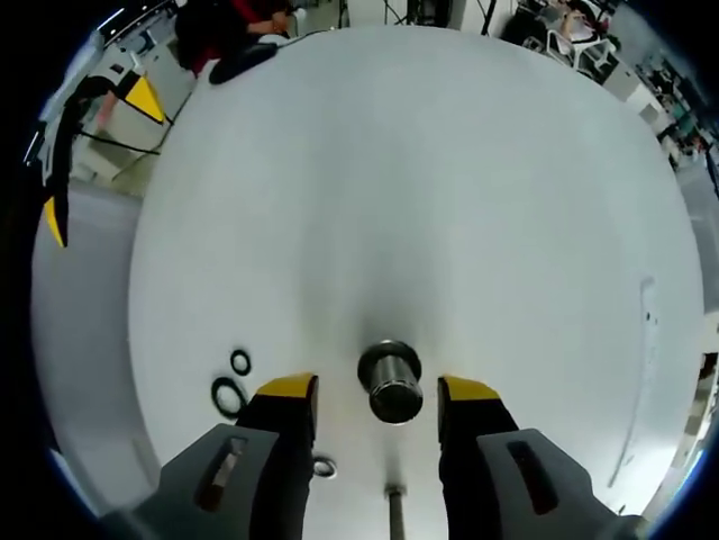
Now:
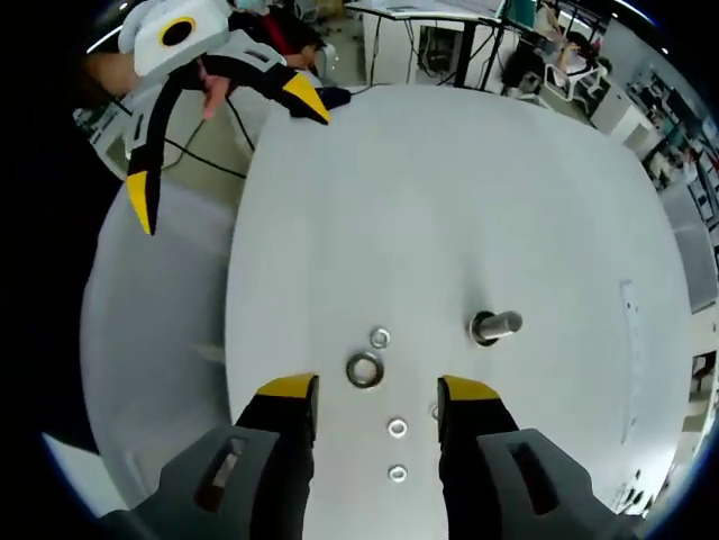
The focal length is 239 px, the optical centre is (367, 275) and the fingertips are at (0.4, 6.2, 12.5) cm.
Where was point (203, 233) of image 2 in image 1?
[112, 229]
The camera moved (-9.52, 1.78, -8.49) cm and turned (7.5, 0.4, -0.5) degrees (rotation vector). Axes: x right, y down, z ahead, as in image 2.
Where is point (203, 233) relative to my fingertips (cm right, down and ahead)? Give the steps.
Same point in image 1: (112, 229)
Lens distortion: too large to triangulate
Estimated depth ≈ 24.3 cm
Right of the camera ≈ -20.4 cm
Down from the camera ≈ -5.2 cm
From the fingertips = (right, down, depth) - fingertips = (-20.4, -5.2, 24.3) - (0.4, 6.2, 12.5) = (-20.8, -11.4, 11.8) cm
Would closing now pinch that exact spot? no
